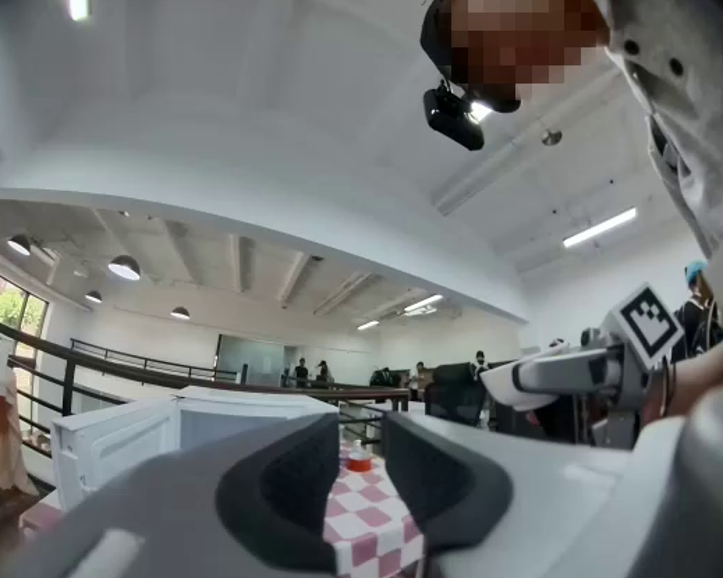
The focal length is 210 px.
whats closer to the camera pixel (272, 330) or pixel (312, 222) pixel (312, 222)
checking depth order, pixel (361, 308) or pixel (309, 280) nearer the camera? pixel (309, 280)
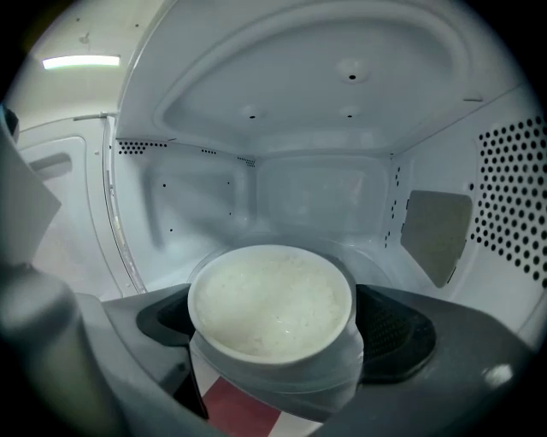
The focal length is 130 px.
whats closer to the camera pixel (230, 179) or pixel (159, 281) pixel (159, 281)
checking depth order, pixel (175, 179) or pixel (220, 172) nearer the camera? pixel (175, 179)
